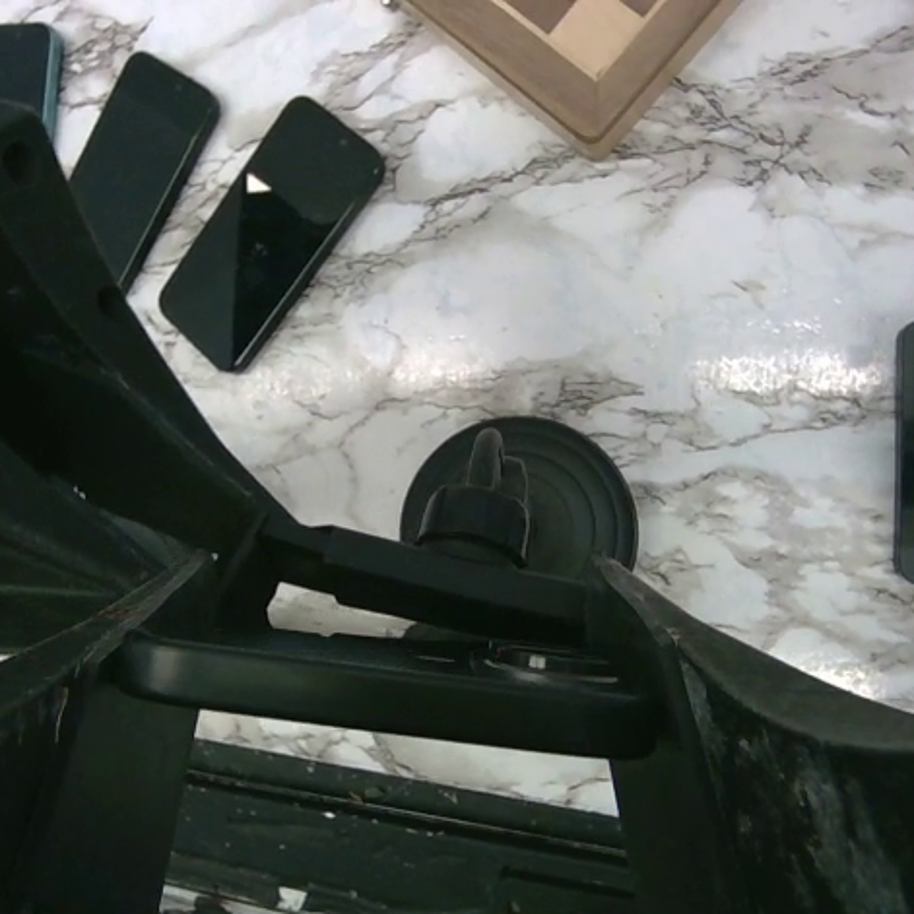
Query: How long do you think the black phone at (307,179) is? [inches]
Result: About 5.7 in
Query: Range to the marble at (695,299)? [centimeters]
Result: About 35.8 cm
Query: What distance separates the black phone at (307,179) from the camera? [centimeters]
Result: About 40.9 cm
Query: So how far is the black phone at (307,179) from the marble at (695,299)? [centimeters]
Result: About 21.2 cm
